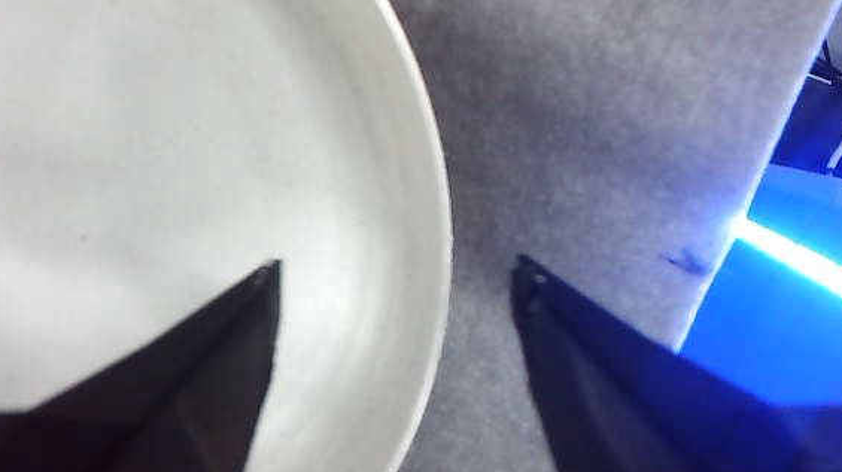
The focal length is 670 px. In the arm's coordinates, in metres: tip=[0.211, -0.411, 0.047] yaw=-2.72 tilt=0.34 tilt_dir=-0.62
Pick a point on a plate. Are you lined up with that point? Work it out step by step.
Plate: at (134, 128)
Where the gripper would land: (423, 272)
Error right in the image ≈ -0.072 m
Error up in the image ≈ 0.030 m
Image right, in the arm's axes = (cos(yaw), sin(yaw)) = (cos(-2.72), sin(-2.72)) = (-0.912, -0.409)
Image up, in the arm's axes = (-sin(yaw), cos(yaw)) = (0.409, -0.912)
Move = error right × image right + error up × image up = -0.072 × (-0.912, -0.409) + 0.030 × (0.409, -0.912) = (0.078, 0.002) m
Goal = tip + move = (0.211, -0.411) + (0.078, 0.002) = (0.289, -0.409) m
Length of the move = √(0.078² + 0.002²) = 0.078 m
Lined up (within 0.02 m)? 0.078 ≥ 0.02, so no
